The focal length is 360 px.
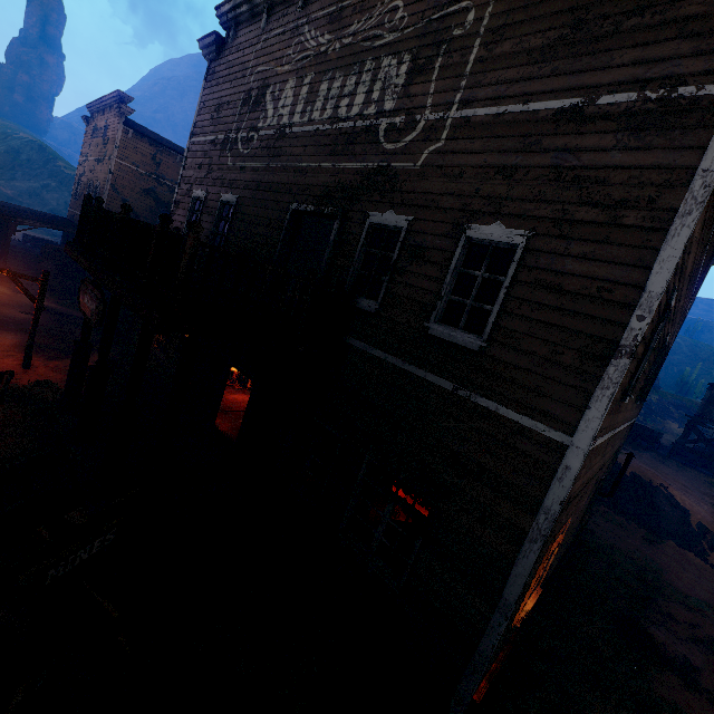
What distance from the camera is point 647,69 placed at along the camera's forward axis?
13.5ft

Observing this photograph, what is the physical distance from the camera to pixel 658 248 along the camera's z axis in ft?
12.7

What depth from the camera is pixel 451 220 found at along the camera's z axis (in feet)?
18.1

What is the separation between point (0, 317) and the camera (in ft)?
50.8

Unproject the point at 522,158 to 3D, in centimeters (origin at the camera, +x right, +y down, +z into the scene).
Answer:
(228, -273, 492)

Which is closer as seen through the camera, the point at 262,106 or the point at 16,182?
the point at 262,106

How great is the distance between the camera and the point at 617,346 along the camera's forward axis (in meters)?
4.02

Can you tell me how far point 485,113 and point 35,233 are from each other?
203 ft

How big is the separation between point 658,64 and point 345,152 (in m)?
4.91

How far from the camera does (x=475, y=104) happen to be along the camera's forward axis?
5.48 metres

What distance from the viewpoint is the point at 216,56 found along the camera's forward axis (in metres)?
11.5

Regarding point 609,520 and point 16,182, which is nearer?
point 609,520

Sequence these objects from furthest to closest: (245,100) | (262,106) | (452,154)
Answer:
(245,100)
(262,106)
(452,154)

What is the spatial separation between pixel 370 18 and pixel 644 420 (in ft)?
144

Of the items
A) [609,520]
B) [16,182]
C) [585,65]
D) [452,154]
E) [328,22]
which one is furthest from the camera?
[16,182]

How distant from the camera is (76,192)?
2775 cm

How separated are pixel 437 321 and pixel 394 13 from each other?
611 cm

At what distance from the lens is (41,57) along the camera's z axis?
7262 centimetres

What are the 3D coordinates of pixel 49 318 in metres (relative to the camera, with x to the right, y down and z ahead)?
(-15.01, -1.88, 17.44)

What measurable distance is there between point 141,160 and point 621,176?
27609 mm

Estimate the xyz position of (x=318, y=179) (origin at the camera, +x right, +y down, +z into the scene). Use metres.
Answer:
(-0.83, -3.82, 7.67)

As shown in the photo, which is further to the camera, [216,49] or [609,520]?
[609,520]

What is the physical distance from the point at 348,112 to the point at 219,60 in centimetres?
755
